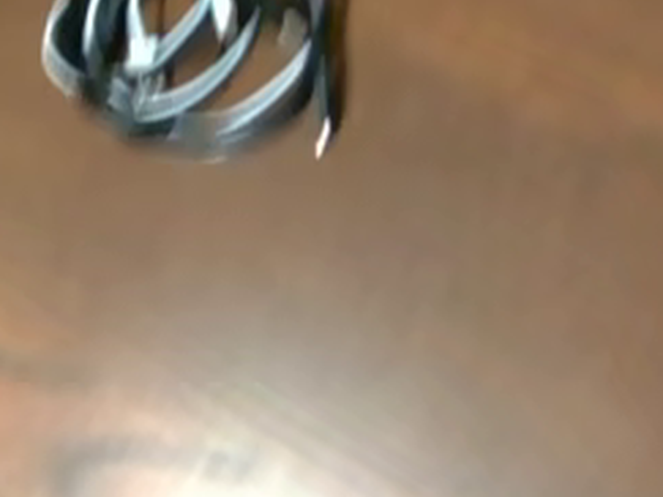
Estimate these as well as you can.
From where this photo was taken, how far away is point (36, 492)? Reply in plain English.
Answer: The camera is separated from point (36, 492) by 395 millimetres.
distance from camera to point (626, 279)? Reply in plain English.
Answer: Point (626, 279) appears at a camera distance of 340 millimetres.
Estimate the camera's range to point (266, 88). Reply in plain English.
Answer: Point (266, 88) sits 381 millimetres from the camera.
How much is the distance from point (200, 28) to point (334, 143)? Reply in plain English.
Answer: Going straight from point (200, 28) to point (334, 143) covers 82 millimetres.
